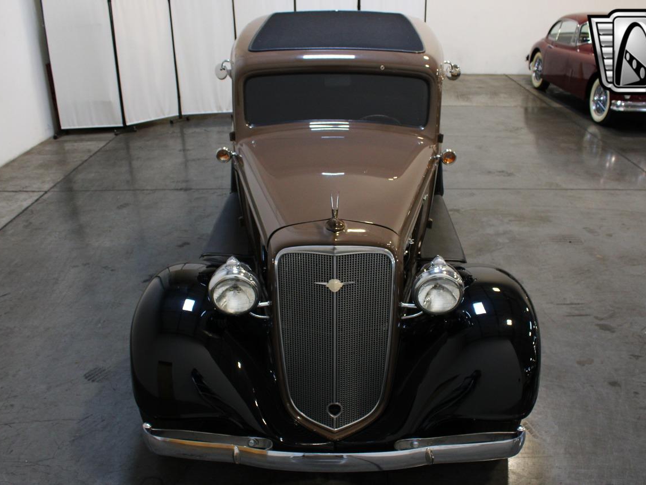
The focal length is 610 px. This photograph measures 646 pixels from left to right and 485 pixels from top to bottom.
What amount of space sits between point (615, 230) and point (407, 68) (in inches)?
109

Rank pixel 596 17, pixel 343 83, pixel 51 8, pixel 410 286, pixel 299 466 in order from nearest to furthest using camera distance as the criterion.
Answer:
pixel 299 466 < pixel 410 286 < pixel 343 83 < pixel 51 8 < pixel 596 17

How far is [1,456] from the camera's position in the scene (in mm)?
3032

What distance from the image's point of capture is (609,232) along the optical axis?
5443mm

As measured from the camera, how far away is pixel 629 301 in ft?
14.2

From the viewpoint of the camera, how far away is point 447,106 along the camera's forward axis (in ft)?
34.1

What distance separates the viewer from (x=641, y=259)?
194 inches

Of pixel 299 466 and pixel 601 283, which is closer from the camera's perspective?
pixel 299 466

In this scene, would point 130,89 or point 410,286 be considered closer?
point 410,286

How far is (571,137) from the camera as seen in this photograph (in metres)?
8.50

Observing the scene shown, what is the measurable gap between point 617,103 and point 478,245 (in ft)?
15.4

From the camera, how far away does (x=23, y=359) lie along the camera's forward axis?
3.78m

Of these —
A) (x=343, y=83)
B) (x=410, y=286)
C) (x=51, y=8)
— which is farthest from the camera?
(x=51, y=8)

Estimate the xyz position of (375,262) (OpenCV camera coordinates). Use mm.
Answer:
(221, 83, 2564)

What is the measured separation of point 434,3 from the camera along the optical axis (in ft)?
42.5

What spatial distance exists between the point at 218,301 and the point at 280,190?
0.77 metres

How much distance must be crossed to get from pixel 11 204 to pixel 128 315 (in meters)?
2.84

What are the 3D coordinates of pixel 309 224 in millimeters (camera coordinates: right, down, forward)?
(-57, -80, 2704)

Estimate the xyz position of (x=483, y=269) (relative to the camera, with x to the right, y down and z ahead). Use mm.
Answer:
(778, 129, 2960)

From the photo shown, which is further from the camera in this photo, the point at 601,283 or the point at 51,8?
the point at 51,8

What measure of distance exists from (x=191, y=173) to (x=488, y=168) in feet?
11.4

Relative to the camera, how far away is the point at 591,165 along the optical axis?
7.33 meters

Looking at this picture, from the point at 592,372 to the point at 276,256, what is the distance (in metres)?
2.18
